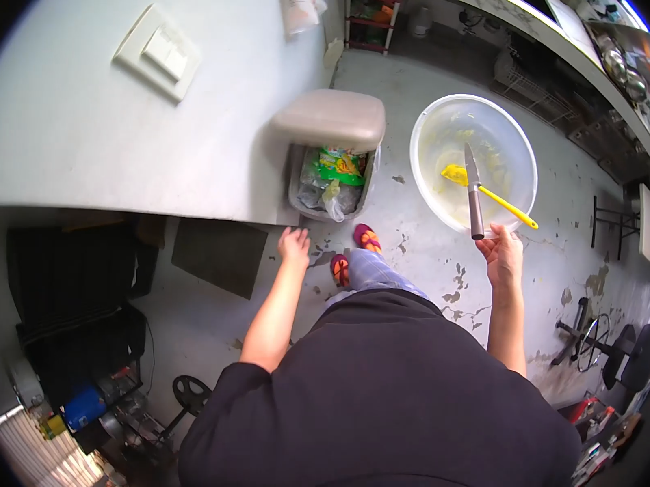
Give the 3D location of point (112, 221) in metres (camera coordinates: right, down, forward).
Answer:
(-1.426, -0.156, 1.215)

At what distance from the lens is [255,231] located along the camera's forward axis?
52.90 inches

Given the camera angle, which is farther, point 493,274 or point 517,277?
point 493,274

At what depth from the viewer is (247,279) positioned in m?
1.453

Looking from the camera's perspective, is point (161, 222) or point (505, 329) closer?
point (505, 329)

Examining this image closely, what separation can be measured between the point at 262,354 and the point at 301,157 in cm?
59.9

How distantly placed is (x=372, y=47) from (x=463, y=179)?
1.439m

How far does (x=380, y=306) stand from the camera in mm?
338

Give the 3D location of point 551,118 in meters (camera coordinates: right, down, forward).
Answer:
(1.750, -0.994, 1.127)

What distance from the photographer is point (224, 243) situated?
1.412m

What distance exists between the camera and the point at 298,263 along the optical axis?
0.513 metres

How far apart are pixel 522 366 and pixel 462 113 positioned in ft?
1.504

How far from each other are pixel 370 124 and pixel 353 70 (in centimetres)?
117.3

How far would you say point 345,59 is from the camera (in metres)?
1.324

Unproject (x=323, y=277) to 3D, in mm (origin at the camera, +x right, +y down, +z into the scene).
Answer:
(-6, 185, 1362)

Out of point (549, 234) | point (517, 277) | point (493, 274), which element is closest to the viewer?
point (517, 277)

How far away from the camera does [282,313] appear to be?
17.27 inches

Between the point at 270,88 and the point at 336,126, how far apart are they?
0.201 metres

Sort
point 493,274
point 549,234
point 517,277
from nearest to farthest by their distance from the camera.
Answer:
point 517,277, point 493,274, point 549,234

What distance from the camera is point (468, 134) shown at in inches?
16.10

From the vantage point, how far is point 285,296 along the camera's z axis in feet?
1.498

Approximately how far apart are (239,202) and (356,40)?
1462 mm
